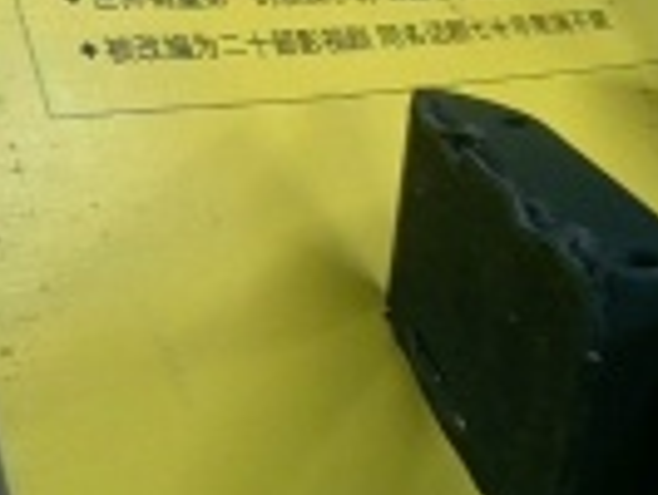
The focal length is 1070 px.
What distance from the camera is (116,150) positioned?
0.308ft

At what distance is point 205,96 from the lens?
10.2cm

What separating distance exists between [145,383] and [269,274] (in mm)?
16

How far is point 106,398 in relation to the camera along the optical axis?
0.085 metres

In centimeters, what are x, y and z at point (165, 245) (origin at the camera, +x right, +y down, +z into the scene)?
(-1.4, 0.0, 9.3)

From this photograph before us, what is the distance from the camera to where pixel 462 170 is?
0.089m

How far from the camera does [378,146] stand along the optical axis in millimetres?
111

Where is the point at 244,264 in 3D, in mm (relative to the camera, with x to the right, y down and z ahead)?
(-8, 2, 96)

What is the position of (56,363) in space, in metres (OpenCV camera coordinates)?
(-0.022, 0.009, 0.083)

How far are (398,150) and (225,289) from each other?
1.06 inches

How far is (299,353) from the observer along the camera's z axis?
9.5 cm

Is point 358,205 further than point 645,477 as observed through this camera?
Yes

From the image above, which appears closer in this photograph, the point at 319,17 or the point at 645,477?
the point at 645,477

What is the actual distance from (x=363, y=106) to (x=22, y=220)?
0.131 feet

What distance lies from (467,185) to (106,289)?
0.099 feet

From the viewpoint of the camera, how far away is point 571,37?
0.144 metres

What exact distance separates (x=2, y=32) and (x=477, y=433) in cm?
5.3

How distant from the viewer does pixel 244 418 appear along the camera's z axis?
0.296 ft

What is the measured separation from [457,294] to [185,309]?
0.073ft

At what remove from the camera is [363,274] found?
0.103 m

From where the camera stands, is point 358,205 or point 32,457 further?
point 358,205
